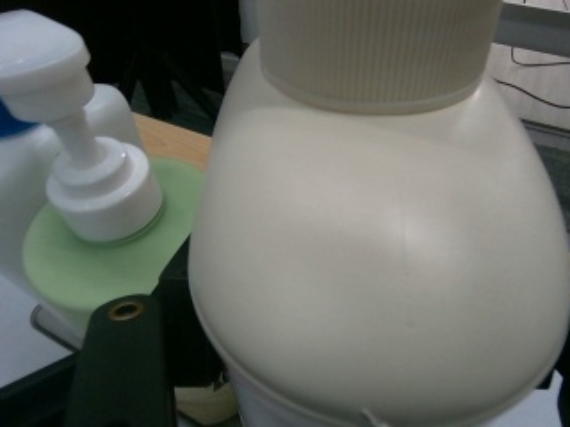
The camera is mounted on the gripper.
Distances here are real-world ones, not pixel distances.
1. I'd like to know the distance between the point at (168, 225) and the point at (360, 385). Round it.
0.1 metres
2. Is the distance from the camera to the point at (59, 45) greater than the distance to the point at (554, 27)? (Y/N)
N
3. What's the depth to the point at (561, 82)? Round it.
1.6 metres
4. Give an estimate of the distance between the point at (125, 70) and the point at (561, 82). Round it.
1.8 metres
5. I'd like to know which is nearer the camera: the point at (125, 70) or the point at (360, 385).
the point at (360, 385)
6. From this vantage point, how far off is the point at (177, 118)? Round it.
1.7 metres
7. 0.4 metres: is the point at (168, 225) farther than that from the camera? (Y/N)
N
